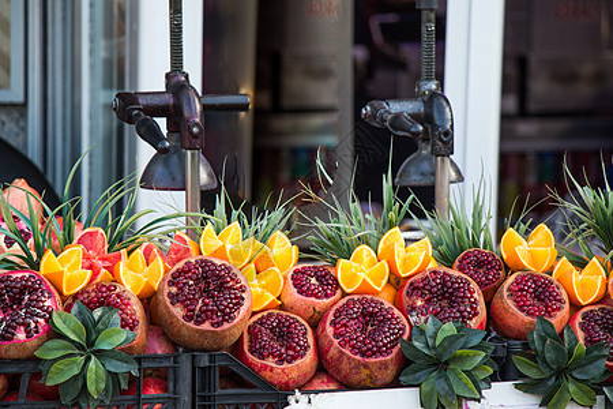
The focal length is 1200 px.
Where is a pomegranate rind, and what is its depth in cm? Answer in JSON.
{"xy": [206, 329], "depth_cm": 126.3}
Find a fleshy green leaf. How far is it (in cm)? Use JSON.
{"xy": [55, 349], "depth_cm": 122.0}
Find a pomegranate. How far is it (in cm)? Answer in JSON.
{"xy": [203, 303], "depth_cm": 128.5}
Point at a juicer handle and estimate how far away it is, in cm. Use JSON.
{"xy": [150, 131], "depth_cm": 146.6}
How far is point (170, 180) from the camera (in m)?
1.543
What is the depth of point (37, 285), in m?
1.252
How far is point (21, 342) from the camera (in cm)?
121.8
